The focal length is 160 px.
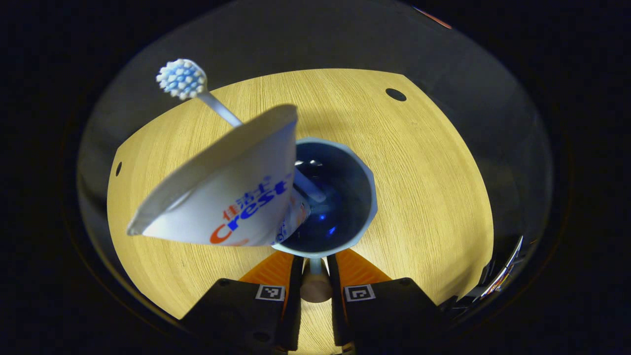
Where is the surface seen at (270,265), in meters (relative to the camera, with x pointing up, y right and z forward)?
(-0.064, -0.030, 0.089)

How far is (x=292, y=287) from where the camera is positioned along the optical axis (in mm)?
67

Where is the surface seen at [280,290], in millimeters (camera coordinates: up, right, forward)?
(-63, -17, 60)

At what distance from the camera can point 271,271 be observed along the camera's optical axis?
81 mm

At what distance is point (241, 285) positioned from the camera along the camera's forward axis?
6.1 cm

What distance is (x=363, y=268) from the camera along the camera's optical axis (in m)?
0.084

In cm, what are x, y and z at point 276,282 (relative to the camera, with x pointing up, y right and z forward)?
(-6.5, -2.2, 7.0)

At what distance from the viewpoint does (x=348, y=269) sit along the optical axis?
0.278 feet

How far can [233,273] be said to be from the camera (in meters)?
0.165

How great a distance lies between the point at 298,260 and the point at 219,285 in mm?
58

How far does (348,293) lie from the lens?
0.195 ft

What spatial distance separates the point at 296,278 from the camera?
0.076 m

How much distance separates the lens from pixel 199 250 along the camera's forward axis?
17.1cm
